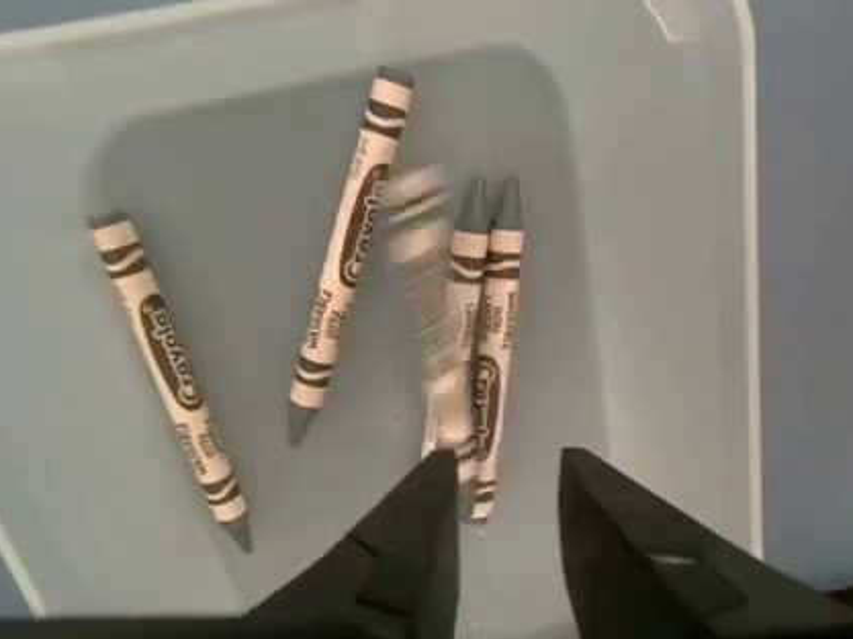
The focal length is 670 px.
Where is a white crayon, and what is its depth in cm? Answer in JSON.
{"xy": [393, 84], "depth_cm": 14.2}
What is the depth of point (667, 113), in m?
0.160
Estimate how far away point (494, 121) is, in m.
0.154
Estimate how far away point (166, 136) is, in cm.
14.6
